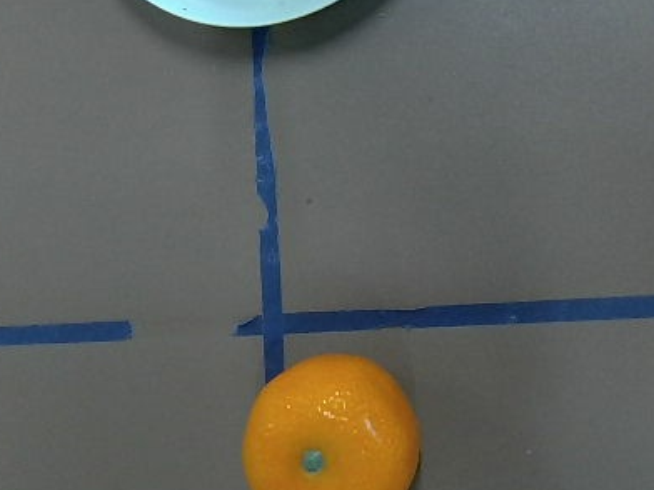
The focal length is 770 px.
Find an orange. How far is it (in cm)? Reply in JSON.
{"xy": [332, 430], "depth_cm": 30.4}
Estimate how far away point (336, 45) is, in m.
0.368
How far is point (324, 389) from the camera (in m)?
0.312
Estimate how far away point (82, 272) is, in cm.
38.6
